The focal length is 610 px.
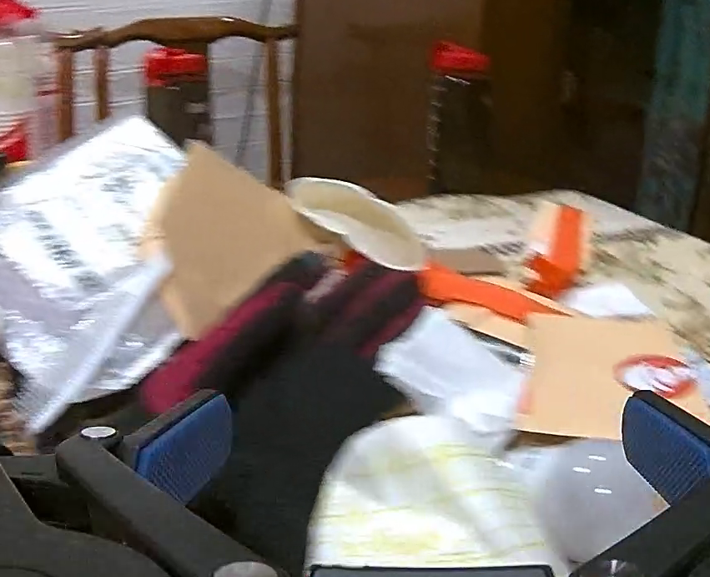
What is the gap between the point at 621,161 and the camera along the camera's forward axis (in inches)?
42.85

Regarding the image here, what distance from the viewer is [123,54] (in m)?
1.32

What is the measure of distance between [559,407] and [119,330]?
212mm

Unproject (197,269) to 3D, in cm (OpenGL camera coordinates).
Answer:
(-8.4, 0.9, -32.7)

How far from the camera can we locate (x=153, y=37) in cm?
117.3

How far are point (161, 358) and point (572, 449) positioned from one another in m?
0.20

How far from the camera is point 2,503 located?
68 millimetres

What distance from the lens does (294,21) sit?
1502 mm

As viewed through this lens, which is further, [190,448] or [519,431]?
[519,431]

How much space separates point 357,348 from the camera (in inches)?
11.53

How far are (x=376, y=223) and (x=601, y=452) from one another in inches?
8.28

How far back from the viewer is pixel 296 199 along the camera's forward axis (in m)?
0.38

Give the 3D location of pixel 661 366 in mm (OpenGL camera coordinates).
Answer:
(142, -38, -266)

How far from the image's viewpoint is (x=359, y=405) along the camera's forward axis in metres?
0.26

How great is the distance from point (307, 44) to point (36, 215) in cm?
127.6

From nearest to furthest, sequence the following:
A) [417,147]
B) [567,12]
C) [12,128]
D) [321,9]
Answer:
1. [12,128]
2. [567,12]
3. [417,147]
4. [321,9]

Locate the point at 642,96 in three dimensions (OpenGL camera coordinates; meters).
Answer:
(0.546, 0.367, -1.073)

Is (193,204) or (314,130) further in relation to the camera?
(314,130)

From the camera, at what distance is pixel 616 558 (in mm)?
60

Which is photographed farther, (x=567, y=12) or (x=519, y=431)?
(x=567, y=12)

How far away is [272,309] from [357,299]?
5.7cm

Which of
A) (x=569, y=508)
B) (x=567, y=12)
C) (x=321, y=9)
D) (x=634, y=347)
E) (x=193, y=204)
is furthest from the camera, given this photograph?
(x=321, y=9)

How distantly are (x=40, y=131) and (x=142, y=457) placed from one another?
0.55 m
